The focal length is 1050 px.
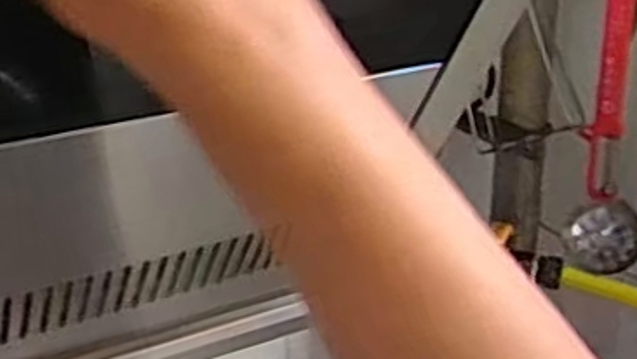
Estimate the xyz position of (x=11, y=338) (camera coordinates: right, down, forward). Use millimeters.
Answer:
(-238, 124, 833)

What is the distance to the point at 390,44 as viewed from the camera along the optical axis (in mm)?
1100

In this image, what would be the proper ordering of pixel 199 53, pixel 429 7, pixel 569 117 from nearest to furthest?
1. pixel 199 53
2. pixel 569 117
3. pixel 429 7

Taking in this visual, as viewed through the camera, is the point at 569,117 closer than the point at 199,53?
No

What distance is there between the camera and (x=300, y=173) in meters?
0.309

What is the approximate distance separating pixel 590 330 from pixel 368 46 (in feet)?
1.274

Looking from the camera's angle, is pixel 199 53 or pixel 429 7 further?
pixel 429 7

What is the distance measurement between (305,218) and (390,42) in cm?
80.0

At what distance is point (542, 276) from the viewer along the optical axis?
2.818 ft

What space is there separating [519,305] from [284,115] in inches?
4.12

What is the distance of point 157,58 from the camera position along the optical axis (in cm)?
29.9

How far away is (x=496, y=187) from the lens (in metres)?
0.874

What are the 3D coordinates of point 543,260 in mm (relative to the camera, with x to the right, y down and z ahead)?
(185, 66, 853)

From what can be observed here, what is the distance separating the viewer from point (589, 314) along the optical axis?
958 mm

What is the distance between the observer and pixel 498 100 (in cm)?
88.2

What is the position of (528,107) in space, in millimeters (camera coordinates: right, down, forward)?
(173, -60, 858)

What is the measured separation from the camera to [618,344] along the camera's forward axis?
95.4cm

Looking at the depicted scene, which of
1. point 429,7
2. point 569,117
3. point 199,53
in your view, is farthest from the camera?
point 429,7

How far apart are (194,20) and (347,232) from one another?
78 mm

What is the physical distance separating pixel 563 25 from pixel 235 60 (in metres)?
0.696

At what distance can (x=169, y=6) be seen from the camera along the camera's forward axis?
28.9cm
